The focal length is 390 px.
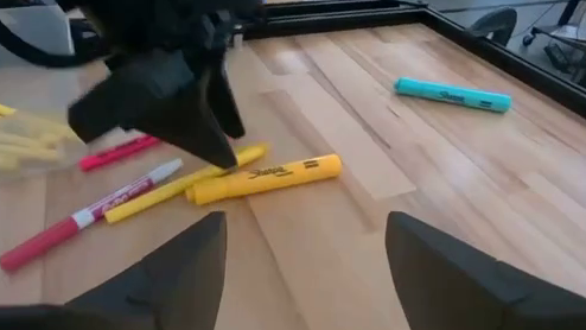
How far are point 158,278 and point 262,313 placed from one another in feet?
0.559

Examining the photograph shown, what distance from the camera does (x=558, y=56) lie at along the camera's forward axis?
2.604 meters

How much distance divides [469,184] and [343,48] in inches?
10.44

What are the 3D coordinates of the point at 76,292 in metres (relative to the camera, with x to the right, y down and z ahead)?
(-0.127, 0.075, 0.218)

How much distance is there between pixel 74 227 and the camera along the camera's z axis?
0.245 meters

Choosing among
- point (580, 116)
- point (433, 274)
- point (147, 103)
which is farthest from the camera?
point (580, 116)

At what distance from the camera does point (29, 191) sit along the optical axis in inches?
10.69

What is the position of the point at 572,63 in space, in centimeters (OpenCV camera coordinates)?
(179.1, -65.2, 253.9)

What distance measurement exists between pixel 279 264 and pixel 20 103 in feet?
0.961

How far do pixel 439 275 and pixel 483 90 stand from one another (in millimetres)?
436

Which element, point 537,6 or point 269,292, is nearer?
point 269,292

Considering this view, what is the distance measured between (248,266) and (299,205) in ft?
0.214

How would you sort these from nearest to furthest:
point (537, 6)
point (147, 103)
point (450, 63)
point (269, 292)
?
point (147, 103) < point (269, 292) < point (450, 63) < point (537, 6)

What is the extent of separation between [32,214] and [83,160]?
5.6 cm

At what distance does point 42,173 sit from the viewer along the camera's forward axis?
11.29 inches

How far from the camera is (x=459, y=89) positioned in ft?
1.377

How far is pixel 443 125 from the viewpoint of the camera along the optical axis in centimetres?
39.3

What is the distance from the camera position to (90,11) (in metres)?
0.211

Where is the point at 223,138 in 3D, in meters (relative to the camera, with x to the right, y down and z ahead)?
(-0.046, -0.018, 0.255)

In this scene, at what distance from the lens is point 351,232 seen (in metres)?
0.275

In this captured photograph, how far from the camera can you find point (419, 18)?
61.0 cm

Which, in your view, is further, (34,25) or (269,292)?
(34,25)

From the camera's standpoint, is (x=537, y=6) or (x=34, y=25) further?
(x=537, y=6)
